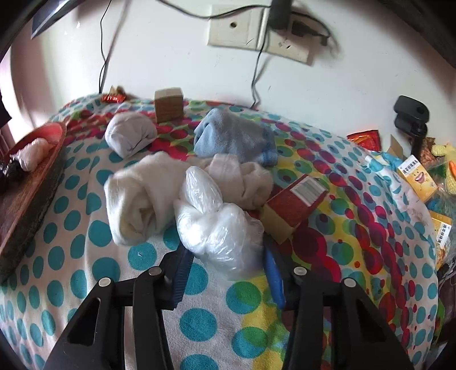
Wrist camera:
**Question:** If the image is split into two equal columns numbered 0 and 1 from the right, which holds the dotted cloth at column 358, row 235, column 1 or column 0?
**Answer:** column 0

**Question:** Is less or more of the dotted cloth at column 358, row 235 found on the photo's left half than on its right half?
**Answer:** less

